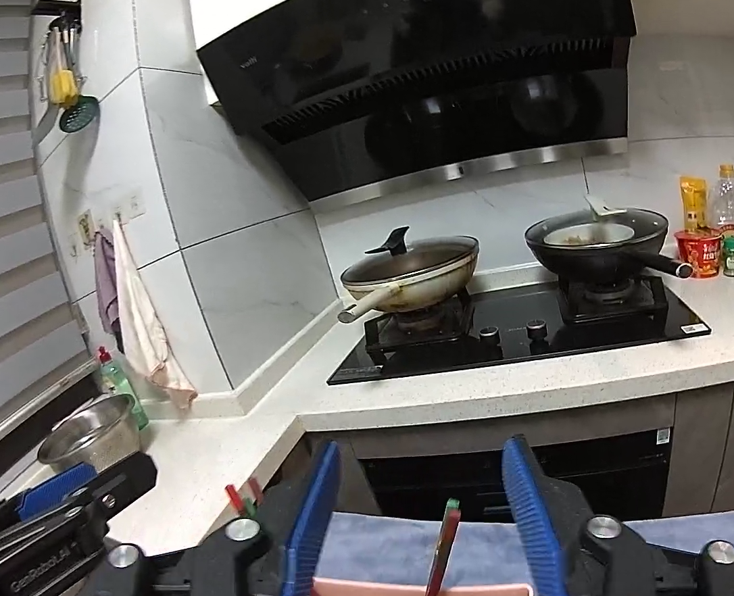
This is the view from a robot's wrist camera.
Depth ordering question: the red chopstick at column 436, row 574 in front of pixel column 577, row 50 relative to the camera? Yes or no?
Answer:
Yes.
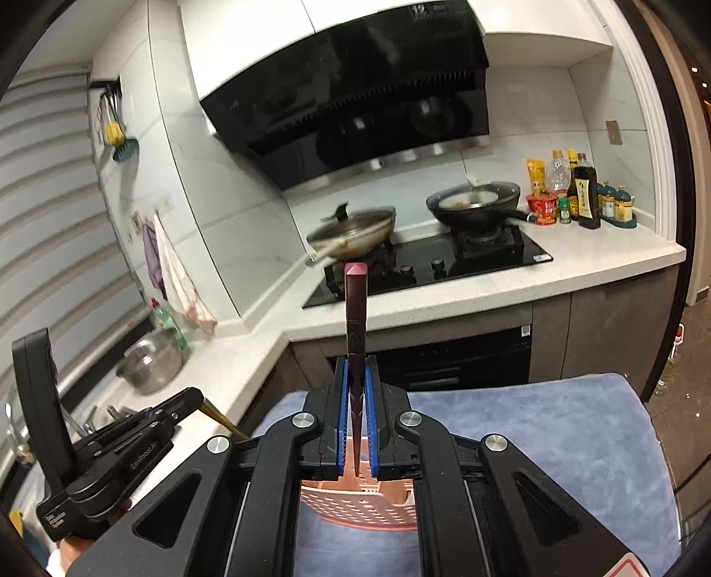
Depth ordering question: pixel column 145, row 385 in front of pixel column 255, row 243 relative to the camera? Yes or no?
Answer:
Yes.
